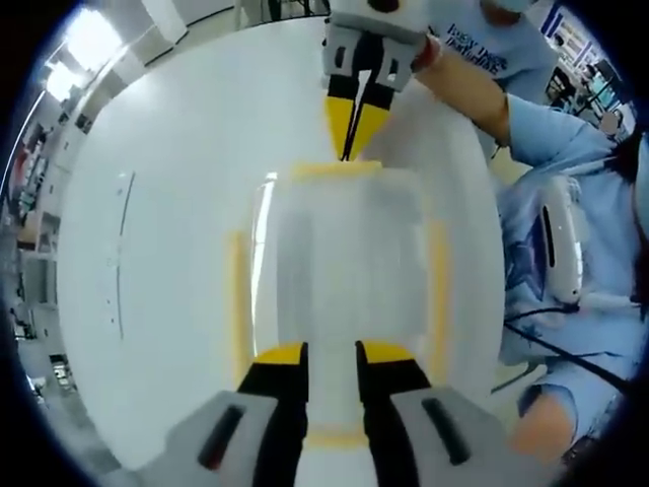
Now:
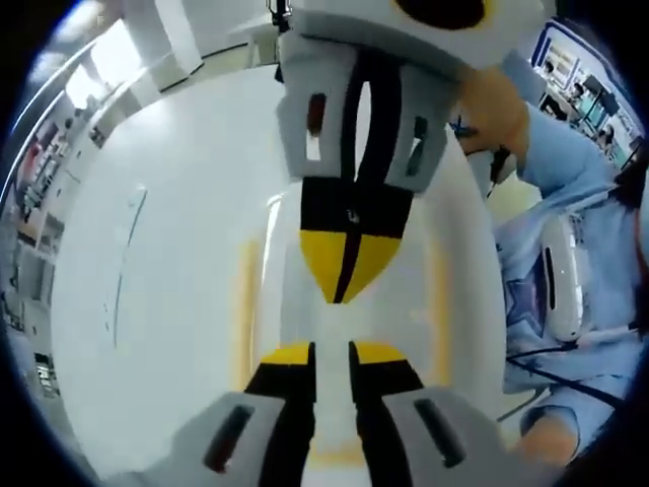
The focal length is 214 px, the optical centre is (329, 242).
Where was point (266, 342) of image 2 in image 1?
[261, 331]
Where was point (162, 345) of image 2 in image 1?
[165, 334]
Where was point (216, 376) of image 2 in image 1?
[218, 363]
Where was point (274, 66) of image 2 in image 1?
[262, 26]
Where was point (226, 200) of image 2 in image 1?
[215, 179]
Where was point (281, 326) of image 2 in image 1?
[277, 313]
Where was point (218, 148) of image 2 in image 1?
[205, 122]
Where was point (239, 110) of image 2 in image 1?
[227, 77]
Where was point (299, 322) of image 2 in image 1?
[295, 309]
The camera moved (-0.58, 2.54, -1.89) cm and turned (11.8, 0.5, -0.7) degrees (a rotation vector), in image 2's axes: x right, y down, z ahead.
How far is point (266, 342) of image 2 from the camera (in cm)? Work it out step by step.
In image 1: (261, 331)
Lens distortion: too large to triangulate
Depth ≈ 19.7 cm
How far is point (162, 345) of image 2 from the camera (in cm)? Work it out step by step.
In image 1: (165, 334)
Lens distortion: too large to triangulate
Depth ≈ 19.1 cm
